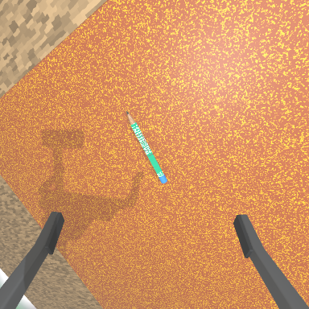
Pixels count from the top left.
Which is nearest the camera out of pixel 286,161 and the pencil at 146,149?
Pixel 286,161 sits closer.

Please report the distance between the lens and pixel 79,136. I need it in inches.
Estimated at 13.6 inches.

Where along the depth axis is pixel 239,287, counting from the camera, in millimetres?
Estimated at 375 millimetres.

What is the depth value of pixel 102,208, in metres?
I'd say 0.417 metres.

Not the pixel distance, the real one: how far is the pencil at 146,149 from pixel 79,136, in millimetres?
Somewhere around 125 millimetres.

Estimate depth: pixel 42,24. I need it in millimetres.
The camera is 1118 millimetres from pixel 42,24.

